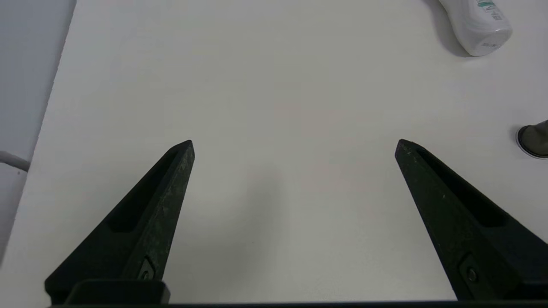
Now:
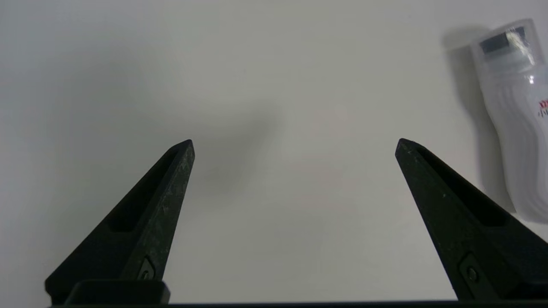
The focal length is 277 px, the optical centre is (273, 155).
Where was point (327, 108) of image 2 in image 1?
out of view
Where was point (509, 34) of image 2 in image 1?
out of view
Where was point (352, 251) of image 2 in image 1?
[344, 75]
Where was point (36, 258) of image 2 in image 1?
[98, 64]
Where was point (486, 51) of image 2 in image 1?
out of view
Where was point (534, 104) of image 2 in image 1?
out of view
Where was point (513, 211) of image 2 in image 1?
[471, 59]
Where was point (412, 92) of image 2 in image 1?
out of view
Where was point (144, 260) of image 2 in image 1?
on the gripper
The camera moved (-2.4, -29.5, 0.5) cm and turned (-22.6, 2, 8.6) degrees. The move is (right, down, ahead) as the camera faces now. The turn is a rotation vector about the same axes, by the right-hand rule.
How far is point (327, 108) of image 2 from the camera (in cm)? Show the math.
In image 1: out of view, so can't triangulate
Depth ≈ 24.7 cm
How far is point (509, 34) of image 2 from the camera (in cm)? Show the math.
In image 1: out of view, so can't triangulate
Depth ≈ 20.0 cm
